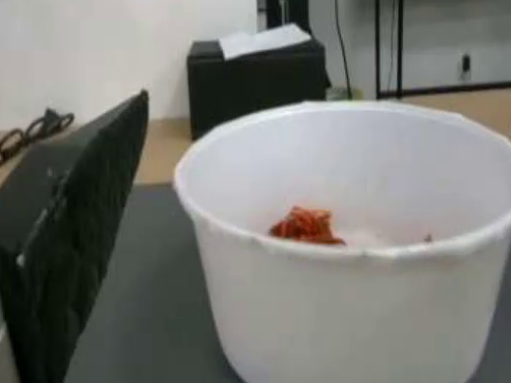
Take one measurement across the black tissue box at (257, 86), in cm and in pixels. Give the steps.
True size: about 19.2 cm
Endpoints: (189, 90), (326, 82)
Apparent size = sqrt((326 - 189)^2 + (90 - 82)^2) = 137 px
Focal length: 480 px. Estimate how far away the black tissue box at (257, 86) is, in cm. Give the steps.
Depth = focal length * true size / apparent size = 480 * 19.2 / 137 = 67.3 cm
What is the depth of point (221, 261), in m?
0.252
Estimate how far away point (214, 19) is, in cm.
77.0
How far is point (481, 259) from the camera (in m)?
0.240
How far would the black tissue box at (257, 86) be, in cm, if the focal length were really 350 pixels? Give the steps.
Depth = focal length * true size / apparent size = 350 * 19.2 / 137 = 49.1 cm
